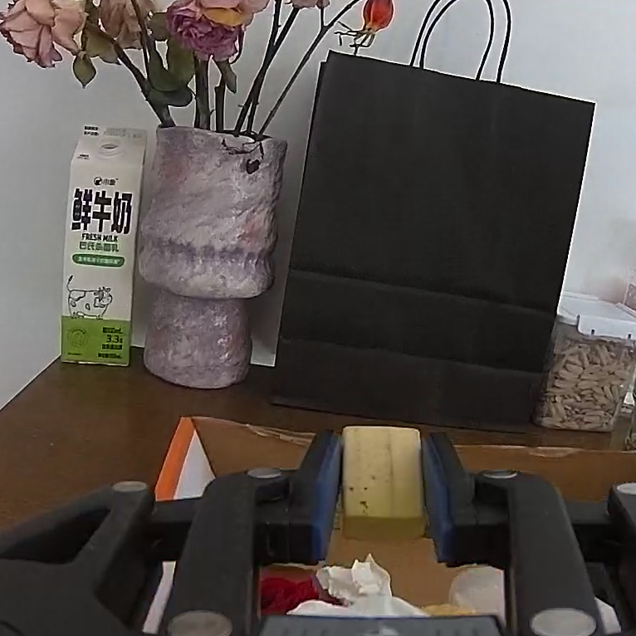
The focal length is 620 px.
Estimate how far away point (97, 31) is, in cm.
43.7
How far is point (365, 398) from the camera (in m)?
0.578
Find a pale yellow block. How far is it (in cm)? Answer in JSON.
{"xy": [379, 476], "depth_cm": 13.1}
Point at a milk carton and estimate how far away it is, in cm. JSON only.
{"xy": [100, 256], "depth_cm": 54.7}
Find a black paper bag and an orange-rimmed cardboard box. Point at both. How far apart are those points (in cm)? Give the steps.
Black paper bag: at (431, 253), depth ≈ 55.9 cm
Orange-rimmed cardboard box: at (222, 444), depth ≈ 36.4 cm
Offset in the image plane ≈ 19.2 cm
Depth offset = 55.9 − 36.4 = 19.5 cm
Distance = √(offset in the image plane² + depth offset²) = √(19.2² + 19.5²) = 27.4 cm
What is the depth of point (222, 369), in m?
0.578
